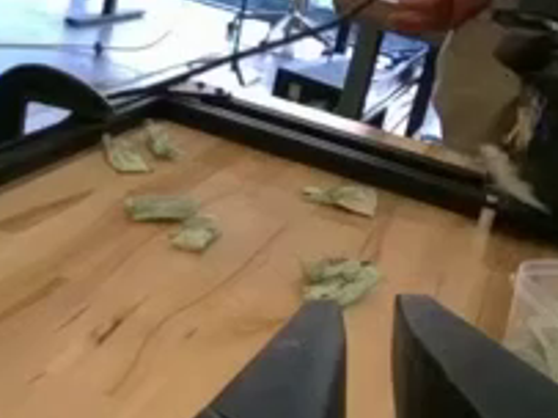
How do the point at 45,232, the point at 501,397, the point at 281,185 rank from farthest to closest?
the point at 281,185 > the point at 45,232 > the point at 501,397

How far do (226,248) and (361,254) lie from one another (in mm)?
101

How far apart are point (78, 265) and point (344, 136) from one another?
0.37 metres

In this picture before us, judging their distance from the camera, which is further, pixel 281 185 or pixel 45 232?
pixel 281 185

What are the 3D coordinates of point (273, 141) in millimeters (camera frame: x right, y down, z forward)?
(-5, -61, 799)

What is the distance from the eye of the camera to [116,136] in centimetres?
73.1

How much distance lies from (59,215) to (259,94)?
362 mm

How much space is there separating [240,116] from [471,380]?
2.443ft

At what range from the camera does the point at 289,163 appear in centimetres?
78.4

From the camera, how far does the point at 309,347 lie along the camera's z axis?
0.294ft

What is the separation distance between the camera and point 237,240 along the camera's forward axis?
609 millimetres

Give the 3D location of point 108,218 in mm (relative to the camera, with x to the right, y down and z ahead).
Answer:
(-113, 6, 596)

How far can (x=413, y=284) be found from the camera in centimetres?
60.5

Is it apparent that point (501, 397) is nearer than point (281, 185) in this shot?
Yes

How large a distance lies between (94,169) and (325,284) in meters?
0.21

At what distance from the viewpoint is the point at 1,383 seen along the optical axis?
1.332 feet

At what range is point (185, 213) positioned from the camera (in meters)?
0.62

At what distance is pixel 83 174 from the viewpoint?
25.68 inches

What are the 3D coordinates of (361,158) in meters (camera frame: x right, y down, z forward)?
(0.073, -0.045, 0.785)

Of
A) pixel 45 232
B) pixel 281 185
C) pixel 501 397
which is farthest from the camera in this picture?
pixel 281 185

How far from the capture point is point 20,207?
579 mm

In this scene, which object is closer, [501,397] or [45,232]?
[501,397]

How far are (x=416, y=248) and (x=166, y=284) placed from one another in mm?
217
